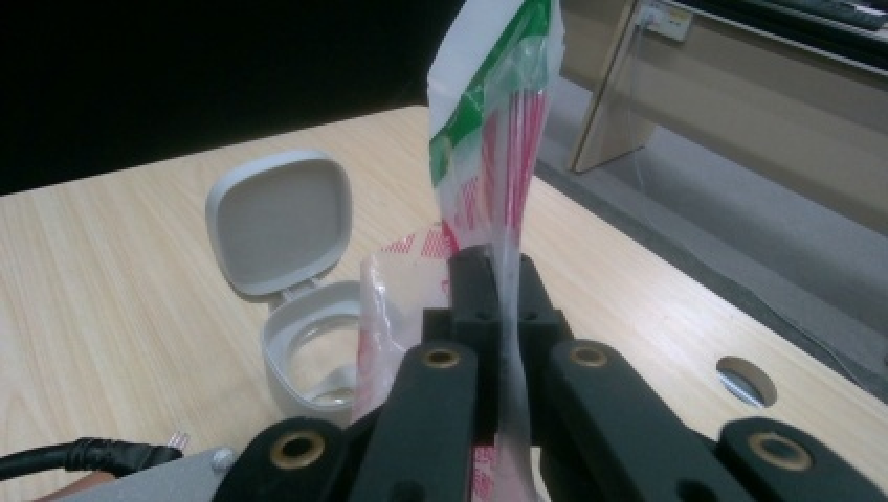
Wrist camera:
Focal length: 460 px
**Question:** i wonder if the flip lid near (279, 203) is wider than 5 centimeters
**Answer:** Yes.

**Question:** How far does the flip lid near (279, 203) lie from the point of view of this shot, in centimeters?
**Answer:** 22.5

